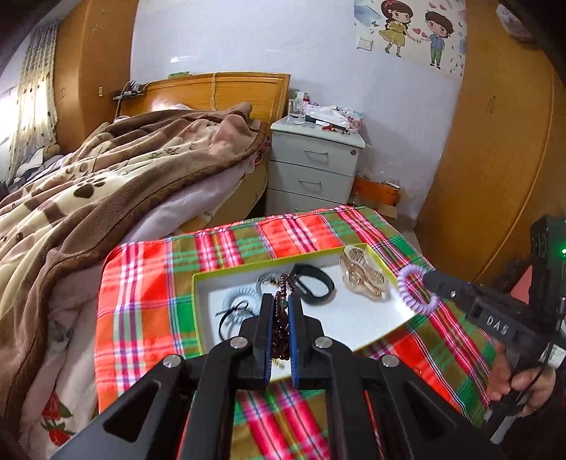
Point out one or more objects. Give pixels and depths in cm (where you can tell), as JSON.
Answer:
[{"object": "black band", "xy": [315, 287]}, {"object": "nightstand", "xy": [315, 159], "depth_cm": 87.9}, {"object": "bed", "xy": [124, 170], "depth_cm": 61.9}]

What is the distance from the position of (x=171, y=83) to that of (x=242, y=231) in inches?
59.90

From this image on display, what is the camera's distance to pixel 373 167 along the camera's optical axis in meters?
1.08

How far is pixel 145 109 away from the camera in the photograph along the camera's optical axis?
48.44 inches

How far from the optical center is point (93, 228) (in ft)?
1.11

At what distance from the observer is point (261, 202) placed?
106.8 centimetres

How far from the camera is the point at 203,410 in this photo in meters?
0.04

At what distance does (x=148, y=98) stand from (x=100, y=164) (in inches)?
39.06

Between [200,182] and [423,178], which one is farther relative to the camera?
[423,178]

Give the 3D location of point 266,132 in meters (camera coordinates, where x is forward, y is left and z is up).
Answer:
(0.863, 0.056, 0.481)

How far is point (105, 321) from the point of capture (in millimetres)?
210

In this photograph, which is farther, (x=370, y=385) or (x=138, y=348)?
(x=138, y=348)

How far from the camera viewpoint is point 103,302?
0.23 m

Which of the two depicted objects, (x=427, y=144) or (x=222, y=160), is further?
(x=427, y=144)

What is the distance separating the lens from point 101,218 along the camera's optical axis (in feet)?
1.17

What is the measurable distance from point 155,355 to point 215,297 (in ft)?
0.37

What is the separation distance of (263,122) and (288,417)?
3.493 ft

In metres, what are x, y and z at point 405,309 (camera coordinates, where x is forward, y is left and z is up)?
(0.273, -0.187, -0.097)
